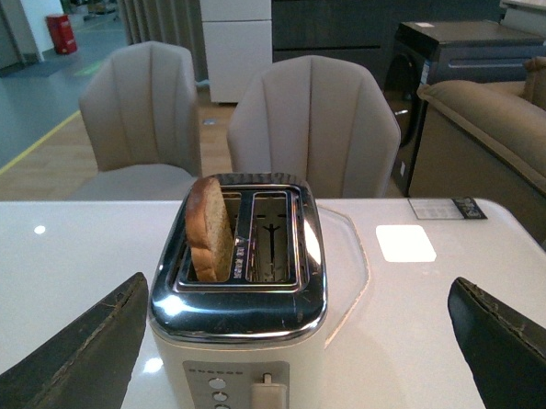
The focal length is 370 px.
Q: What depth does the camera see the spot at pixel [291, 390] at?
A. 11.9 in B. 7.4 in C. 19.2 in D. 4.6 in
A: A
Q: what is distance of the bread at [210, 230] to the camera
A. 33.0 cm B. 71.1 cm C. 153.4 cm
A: A
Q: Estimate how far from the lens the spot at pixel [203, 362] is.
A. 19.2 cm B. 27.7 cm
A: B
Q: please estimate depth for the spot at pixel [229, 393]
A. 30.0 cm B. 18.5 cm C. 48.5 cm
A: A
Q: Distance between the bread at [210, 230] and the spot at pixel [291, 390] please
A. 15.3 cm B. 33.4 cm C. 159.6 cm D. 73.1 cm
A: A
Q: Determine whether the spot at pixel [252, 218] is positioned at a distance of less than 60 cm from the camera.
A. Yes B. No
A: A
